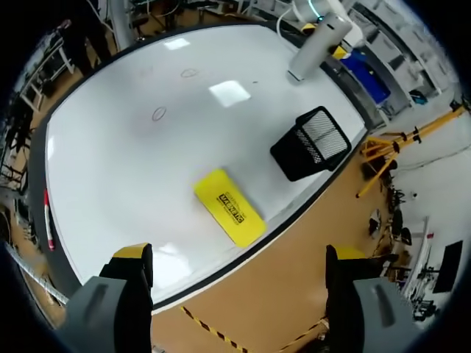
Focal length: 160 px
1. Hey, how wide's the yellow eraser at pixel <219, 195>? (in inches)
1.9
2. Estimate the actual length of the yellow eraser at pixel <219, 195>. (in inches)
4.2
